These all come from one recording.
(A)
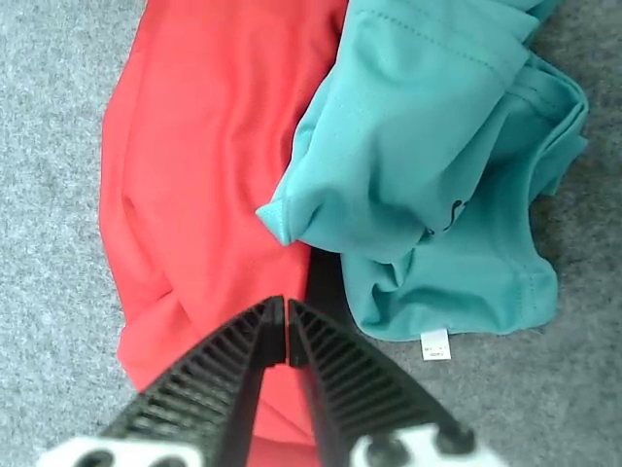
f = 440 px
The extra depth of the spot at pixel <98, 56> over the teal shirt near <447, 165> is 13.8 cm.
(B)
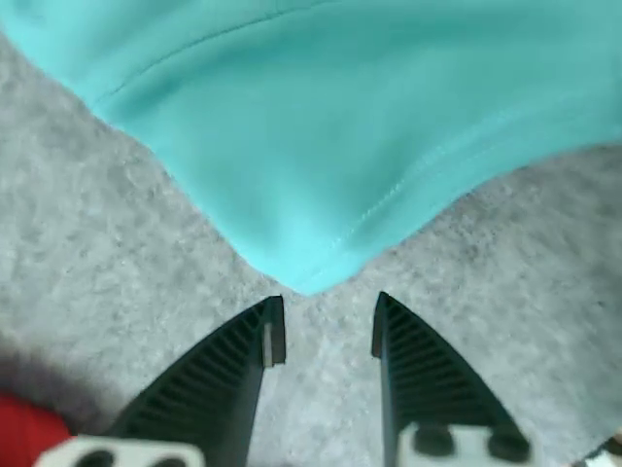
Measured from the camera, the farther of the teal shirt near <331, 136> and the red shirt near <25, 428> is the red shirt.
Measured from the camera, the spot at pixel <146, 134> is 14.6 cm away.
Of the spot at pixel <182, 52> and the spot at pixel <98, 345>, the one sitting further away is the spot at pixel <98, 345>.
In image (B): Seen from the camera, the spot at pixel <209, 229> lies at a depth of 16.1 cm.
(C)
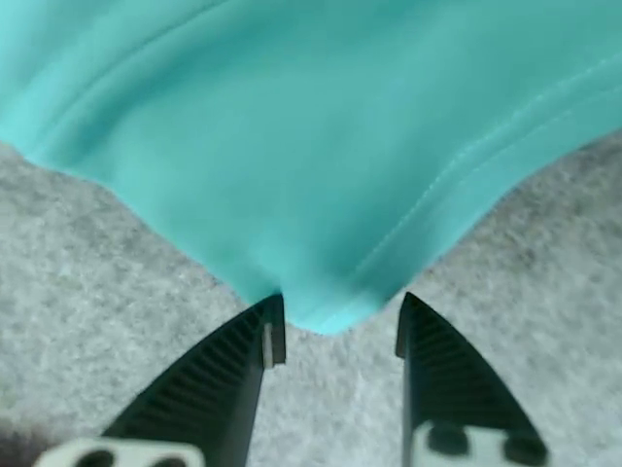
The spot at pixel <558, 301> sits 13.4 cm from the camera.
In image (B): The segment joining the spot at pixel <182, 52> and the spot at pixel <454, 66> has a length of 8.5 cm.
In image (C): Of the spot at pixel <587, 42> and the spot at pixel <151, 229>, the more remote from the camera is the spot at pixel <151, 229>.
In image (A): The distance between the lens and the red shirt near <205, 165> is 21.1 cm.
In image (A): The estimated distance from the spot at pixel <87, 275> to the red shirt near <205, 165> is 14.1 cm.
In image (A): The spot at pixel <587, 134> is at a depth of 21.8 cm.
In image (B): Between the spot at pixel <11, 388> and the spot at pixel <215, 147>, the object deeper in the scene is the spot at pixel <11, 388>.
